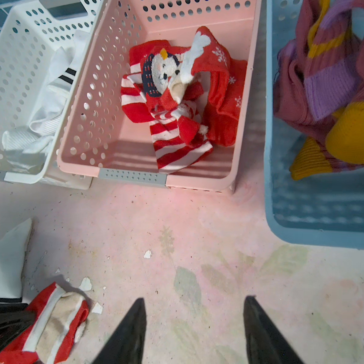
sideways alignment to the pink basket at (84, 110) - 0.14 m to the left
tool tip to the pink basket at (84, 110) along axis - 0.22 m
